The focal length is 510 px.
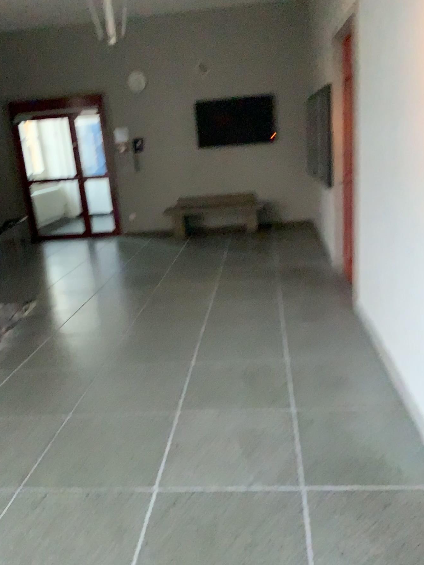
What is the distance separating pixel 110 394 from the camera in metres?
3.27

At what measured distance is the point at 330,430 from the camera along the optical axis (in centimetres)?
268

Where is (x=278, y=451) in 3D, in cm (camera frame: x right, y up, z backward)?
(33, -85, -255)

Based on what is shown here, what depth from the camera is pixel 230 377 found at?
3.34 meters

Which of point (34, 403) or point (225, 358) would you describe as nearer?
point (34, 403)

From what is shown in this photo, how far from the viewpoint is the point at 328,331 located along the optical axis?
393 centimetres

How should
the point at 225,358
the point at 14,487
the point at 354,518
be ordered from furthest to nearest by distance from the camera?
the point at 225,358, the point at 14,487, the point at 354,518

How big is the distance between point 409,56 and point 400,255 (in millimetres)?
1120

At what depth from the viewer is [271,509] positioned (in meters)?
2.18

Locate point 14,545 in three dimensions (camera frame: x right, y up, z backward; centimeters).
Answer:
(-82, -109, -212)

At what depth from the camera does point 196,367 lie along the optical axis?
11.5 ft

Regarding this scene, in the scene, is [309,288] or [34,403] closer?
[34,403]

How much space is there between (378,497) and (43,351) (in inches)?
109

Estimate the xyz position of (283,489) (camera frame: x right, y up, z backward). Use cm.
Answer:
(32, -93, -229)

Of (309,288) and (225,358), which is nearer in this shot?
(225,358)

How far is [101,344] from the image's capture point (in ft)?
13.4

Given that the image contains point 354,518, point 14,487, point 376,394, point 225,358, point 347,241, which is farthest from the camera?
point 347,241

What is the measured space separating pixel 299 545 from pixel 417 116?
2.09 metres

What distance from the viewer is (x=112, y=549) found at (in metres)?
2.05

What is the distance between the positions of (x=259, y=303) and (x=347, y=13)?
8.83 ft

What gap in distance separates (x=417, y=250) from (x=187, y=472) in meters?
1.67

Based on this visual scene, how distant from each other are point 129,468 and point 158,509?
0.35m

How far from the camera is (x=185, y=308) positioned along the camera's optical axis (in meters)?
4.72
